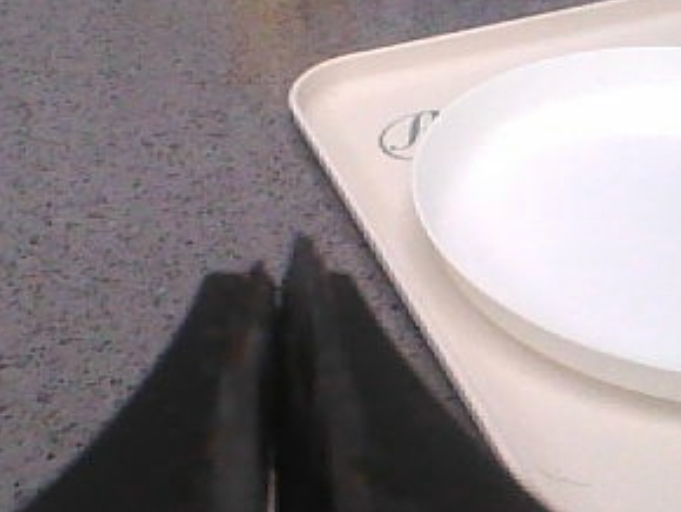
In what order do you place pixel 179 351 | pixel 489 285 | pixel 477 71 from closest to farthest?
pixel 179 351 → pixel 489 285 → pixel 477 71

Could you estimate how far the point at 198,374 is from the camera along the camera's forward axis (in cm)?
9.9

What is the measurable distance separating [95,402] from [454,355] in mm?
106

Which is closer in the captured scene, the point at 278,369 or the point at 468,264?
the point at 278,369

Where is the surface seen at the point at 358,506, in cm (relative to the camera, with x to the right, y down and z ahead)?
(0.1, 1.6, 7.9)

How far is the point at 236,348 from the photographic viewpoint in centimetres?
10.4

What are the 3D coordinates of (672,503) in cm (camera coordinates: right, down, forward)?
(8.4, 6.1, 30.9)

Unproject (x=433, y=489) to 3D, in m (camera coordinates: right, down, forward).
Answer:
(0.006, 0.015, 0.081)

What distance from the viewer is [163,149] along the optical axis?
0.461 m

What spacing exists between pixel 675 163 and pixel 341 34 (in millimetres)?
179

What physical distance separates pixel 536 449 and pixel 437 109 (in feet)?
0.613

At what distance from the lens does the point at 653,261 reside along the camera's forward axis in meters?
0.385

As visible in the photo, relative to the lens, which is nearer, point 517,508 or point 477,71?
point 517,508

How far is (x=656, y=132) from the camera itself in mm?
448

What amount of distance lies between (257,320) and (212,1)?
19.28 inches

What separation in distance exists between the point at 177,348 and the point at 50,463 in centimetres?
24.8

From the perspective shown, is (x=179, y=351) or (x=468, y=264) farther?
(x=468, y=264)

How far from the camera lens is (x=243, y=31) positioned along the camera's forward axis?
54.7 centimetres

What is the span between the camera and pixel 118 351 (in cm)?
36.4

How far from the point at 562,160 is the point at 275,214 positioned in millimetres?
109

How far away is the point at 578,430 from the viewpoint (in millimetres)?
329

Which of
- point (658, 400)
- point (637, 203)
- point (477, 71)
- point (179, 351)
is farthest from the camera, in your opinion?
point (477, 71)

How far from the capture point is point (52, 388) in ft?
1.153
